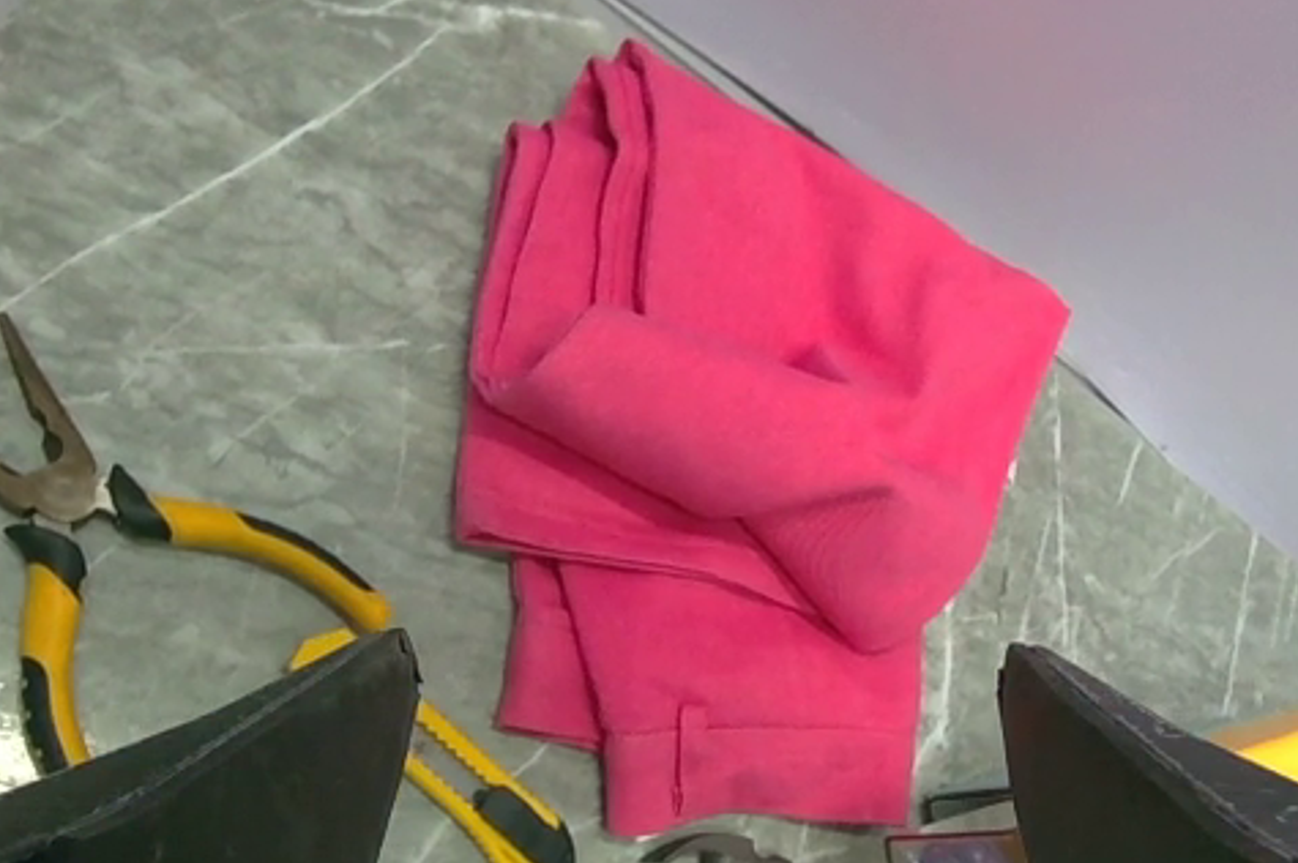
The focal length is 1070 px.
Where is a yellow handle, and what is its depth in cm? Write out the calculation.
Pixel: (200, 528)
Endpoints: (109, 490), (389, 606)
Apparent span = √((389 - 109)² + (606 - 490)²) = 303 px
Physical span ≈ 9.2 cm
Depth = focal length · physical span / apparent span = 1070 · 9.2 / 303 = 32.5 cm
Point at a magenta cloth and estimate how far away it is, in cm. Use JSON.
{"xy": [755, 380], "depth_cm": 40.2}
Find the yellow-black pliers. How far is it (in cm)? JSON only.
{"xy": [69, 490], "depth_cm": 31.9}
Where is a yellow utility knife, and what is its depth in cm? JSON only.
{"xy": [517, 831], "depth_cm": 37.9}
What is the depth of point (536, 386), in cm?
37.4
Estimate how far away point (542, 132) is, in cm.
43.9
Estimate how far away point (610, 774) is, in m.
0.40
